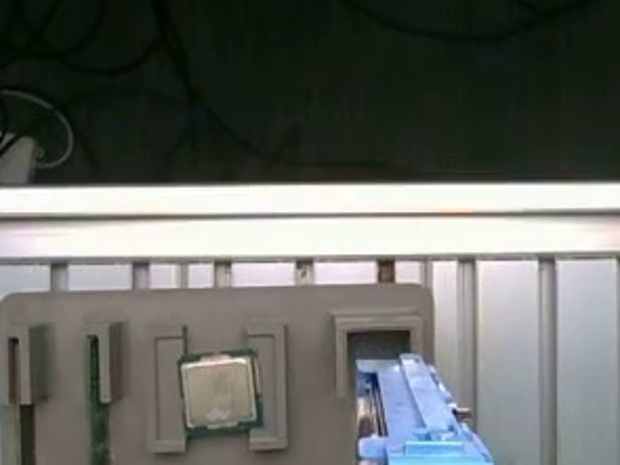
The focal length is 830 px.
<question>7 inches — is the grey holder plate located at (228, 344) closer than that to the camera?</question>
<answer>No.</answer>
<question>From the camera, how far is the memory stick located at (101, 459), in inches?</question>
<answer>Close to 15 inches.</answer>
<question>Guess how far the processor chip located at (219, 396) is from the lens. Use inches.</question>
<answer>Looks like 15 inches.</answer>
